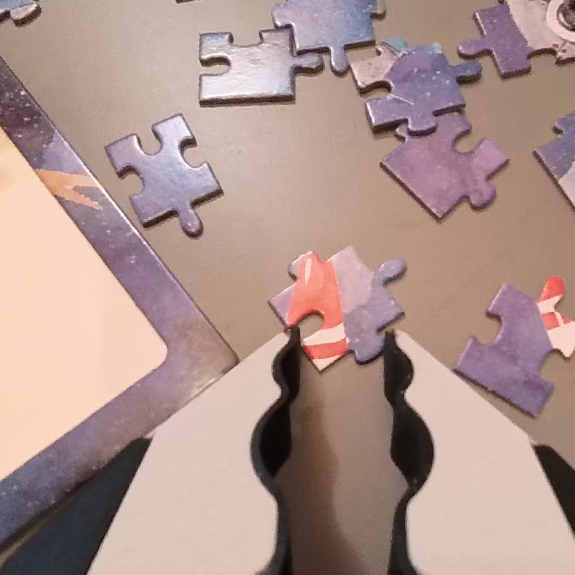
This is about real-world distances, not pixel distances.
Straight-line distance, the point at [52, 7] to the point at [365, 275]: 14.7cm.
Straight-line distance, the point at [312, 375] to the point at [373, 32]: 12.2cm.
Straight-line distance, the point at [525, 261] to the point at [22, 86]: 17.3cm.
Seen from the camera, the point at [372, 503] lies at a depth of 13.4cm.
The z-distance from the camera to the point at [365, 275] is 16.3cm.
